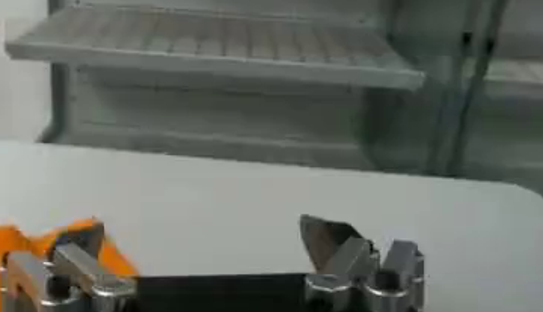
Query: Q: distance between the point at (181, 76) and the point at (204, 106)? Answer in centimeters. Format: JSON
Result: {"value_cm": 11.2}
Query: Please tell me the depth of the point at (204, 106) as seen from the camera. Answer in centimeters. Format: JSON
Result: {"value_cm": 144.1}
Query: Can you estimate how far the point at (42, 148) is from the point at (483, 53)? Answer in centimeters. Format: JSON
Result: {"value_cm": 79.6}
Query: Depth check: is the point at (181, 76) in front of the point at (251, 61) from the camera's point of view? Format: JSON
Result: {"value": false}
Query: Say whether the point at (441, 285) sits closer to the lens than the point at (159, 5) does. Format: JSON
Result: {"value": true}
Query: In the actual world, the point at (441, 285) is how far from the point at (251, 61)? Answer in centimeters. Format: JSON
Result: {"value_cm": 72.9}
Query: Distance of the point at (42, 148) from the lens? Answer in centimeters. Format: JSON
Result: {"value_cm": 50.2}
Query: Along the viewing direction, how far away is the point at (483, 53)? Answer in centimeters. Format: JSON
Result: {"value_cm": 96.4}
